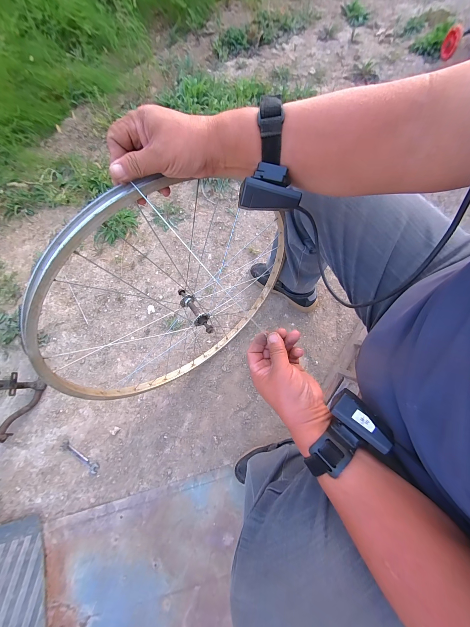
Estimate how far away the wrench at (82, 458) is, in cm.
71.8
